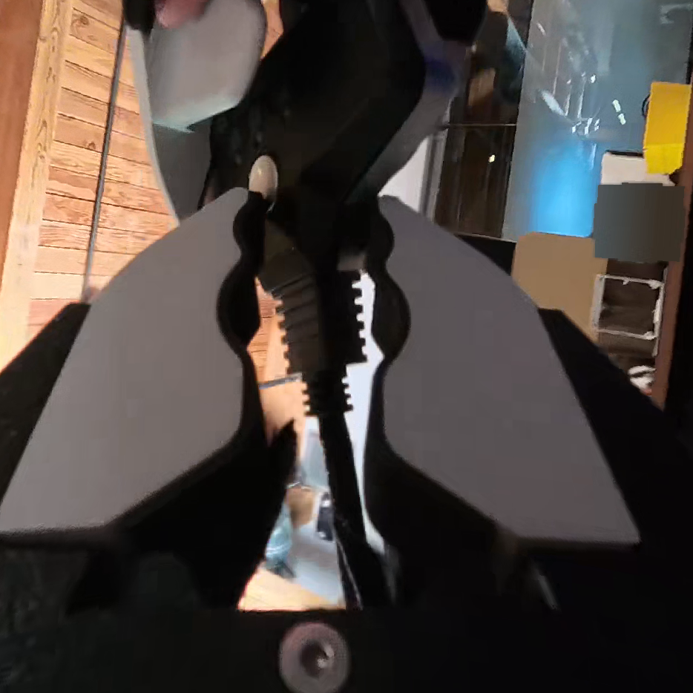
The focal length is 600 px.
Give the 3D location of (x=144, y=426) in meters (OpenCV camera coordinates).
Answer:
(-0.025, 0.009, 0.075)

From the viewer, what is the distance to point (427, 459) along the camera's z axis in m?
0.074

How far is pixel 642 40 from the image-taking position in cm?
347.6

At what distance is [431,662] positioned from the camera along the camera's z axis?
55 mm

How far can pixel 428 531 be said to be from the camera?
7.5 cm

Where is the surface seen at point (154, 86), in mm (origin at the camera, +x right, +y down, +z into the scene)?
(-49, -67, 141)

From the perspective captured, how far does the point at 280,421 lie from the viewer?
452.4cm

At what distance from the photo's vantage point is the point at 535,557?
0.068 m

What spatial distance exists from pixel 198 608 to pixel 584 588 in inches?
1.46

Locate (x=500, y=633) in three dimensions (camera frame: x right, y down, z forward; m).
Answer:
(0.013, 0.024, 0.057)

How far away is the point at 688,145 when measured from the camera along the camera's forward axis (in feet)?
4.833

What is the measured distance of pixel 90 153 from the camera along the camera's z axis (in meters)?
2.854

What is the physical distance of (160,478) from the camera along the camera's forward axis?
0.231ft
